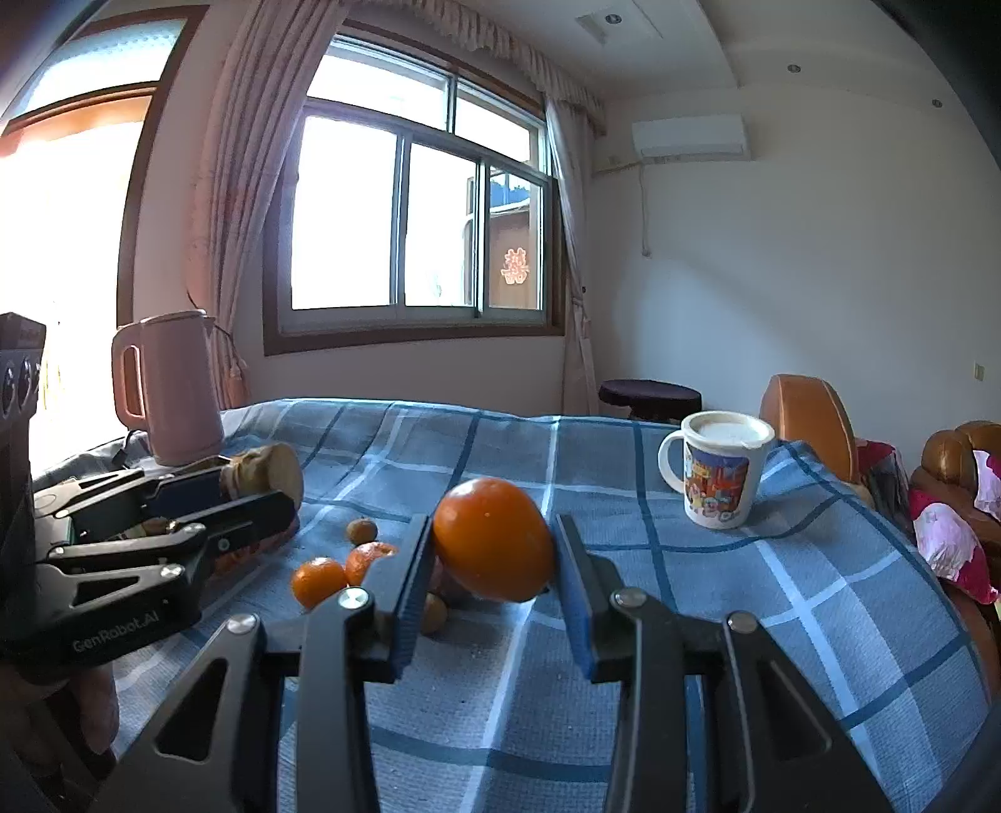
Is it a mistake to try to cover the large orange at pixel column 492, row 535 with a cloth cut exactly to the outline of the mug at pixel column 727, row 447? no
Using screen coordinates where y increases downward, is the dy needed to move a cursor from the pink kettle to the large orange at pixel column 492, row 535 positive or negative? positive
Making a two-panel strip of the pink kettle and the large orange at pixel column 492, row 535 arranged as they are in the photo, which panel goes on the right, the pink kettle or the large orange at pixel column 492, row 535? the large orange
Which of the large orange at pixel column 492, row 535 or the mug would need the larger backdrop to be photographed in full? the mug
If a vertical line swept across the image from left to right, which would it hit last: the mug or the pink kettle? the mug
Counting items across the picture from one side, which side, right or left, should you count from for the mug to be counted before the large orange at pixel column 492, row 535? right
